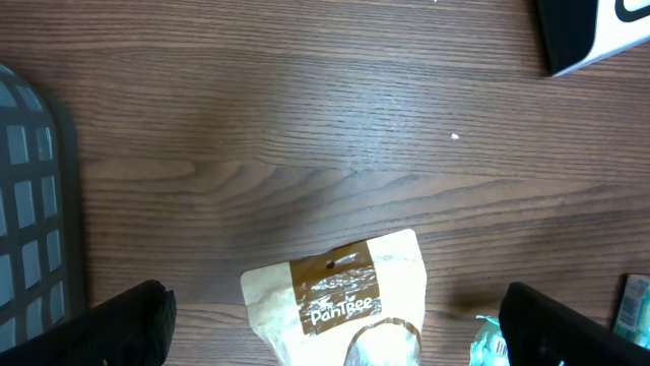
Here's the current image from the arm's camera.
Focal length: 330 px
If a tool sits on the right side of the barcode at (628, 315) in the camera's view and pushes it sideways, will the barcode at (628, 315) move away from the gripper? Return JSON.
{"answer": "no"}

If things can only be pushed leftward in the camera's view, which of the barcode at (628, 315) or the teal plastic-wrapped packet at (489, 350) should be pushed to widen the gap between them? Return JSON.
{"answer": "the teal plastic-wrapped packet"}

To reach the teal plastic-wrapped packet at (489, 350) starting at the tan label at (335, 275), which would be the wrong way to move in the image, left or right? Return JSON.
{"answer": "left"}

